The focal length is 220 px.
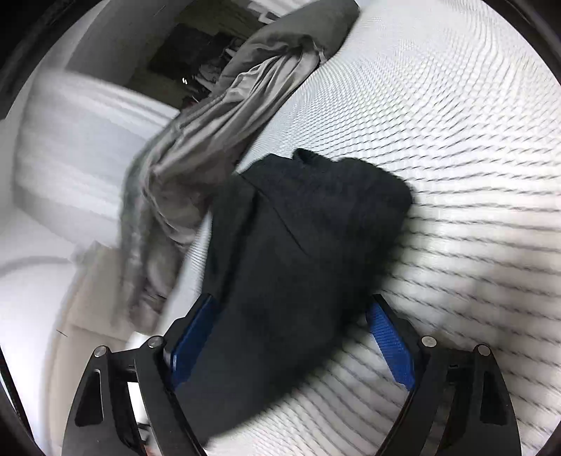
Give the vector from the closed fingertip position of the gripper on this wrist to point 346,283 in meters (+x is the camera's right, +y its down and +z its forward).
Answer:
(0.035, -0.010, -0.006)

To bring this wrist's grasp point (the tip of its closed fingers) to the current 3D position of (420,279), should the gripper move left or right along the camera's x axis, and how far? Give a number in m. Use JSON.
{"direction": "right", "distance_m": 0.077}

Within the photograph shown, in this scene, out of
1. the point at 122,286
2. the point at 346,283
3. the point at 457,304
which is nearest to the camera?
the point at 457,304

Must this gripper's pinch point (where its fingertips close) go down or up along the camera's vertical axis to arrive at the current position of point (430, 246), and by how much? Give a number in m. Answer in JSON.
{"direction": "up", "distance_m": 0.032}

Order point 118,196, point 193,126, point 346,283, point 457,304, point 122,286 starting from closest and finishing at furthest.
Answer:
1. point 457,304
2. point 346,283
3. point 193,126
4. point 122,286
5. point 118,196

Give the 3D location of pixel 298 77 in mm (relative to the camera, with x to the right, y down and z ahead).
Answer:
(35, -438, 467)

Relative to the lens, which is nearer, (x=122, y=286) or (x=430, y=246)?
(x=430, y=246)

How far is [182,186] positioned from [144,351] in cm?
65.4

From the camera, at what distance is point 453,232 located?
0.10 m

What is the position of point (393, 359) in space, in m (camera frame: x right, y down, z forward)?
(0.044, 0.049, 0.070)

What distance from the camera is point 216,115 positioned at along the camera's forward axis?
497 millimetres

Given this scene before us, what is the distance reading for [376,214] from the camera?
0.390 ft

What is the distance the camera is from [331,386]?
4.78 inches

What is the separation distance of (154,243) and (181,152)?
1.161ft

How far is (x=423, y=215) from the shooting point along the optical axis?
118 millimetres

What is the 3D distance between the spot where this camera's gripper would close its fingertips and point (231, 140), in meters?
0.54

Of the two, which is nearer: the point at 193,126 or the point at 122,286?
the point at 193,126

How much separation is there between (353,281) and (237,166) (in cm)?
57.8

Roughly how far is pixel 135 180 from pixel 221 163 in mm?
297

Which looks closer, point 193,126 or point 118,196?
point 193,126

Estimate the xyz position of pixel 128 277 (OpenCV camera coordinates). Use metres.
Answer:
(-0.603, 0.149, 0.661)

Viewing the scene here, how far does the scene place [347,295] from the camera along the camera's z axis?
0.403 ft

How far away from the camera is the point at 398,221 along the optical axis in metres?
0.12

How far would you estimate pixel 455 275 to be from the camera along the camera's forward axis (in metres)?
0.09

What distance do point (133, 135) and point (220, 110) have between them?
1.82 meters

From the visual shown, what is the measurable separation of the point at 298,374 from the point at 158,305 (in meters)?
0.87

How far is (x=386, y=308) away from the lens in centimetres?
9.3
